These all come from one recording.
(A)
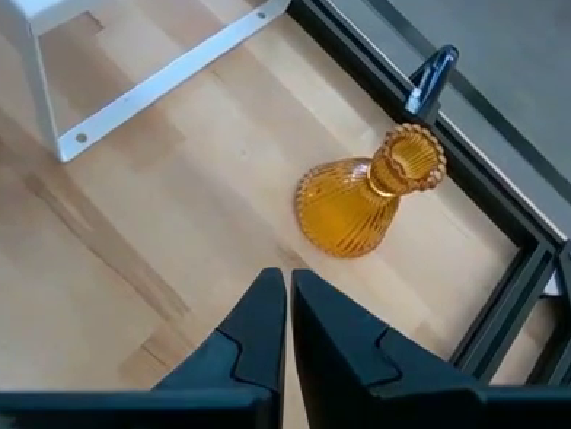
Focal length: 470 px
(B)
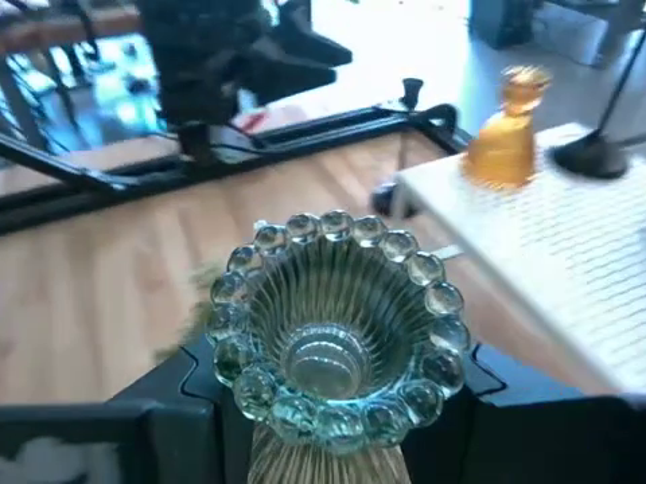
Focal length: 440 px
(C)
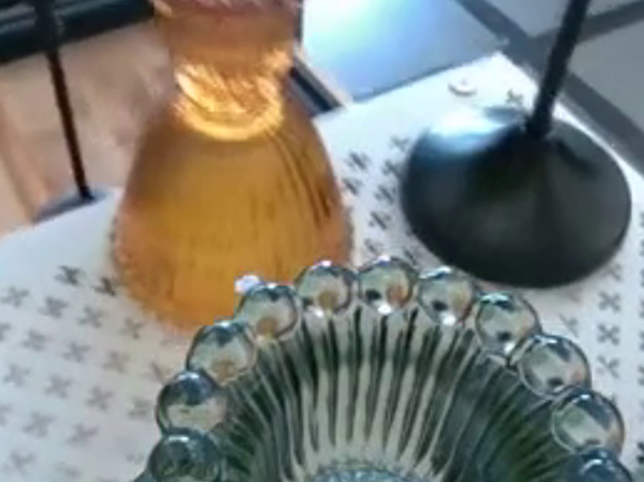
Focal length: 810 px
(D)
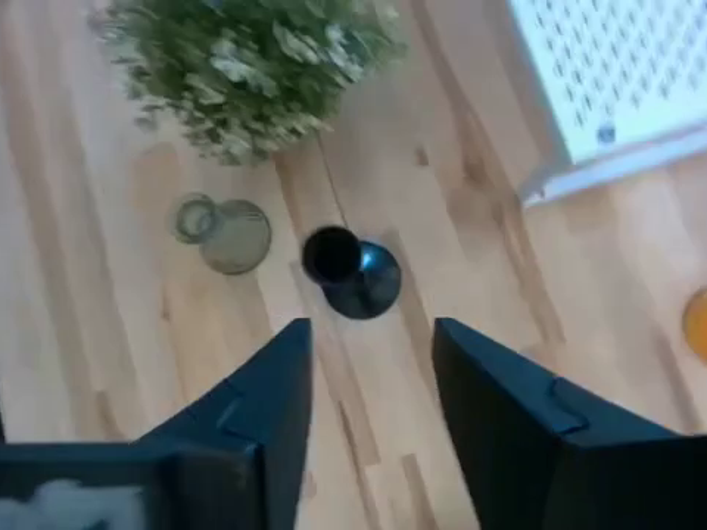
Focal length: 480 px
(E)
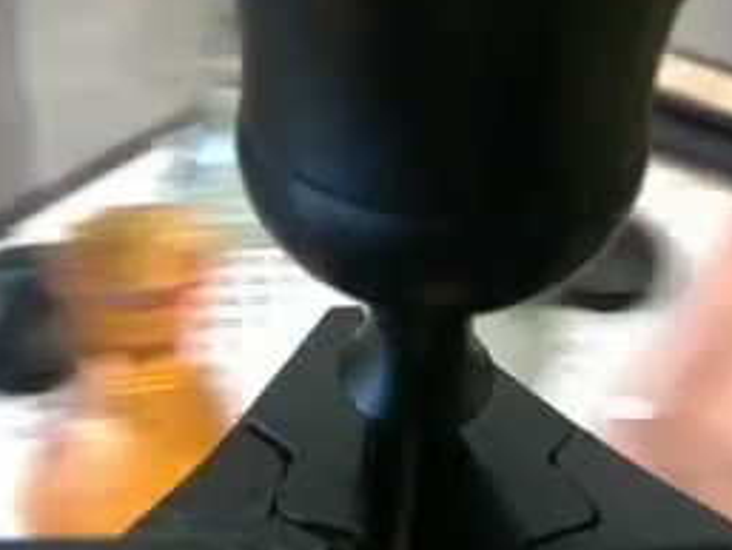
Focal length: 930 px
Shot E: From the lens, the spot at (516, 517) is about 6.5cm away.
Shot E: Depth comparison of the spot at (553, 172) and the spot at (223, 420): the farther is the spot at (223, 420).
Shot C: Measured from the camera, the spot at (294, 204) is 20.8cm away.
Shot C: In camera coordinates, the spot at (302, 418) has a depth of 8.0cm.
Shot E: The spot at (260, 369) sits 32.0cm from the camera.
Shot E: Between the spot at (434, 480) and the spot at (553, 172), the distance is 3.0cm.
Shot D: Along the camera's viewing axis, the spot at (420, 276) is 41.5cm out.
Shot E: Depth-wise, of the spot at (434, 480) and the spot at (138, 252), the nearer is the spot at (434, 480).
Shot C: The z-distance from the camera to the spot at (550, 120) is 22.8cm.
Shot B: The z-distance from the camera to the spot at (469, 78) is 305.1cm.
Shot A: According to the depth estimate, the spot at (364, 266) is 32.8cm from the camera.
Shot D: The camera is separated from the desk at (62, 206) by 46.0cm.
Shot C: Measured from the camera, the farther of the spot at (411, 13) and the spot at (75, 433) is the spot at (411, 13).
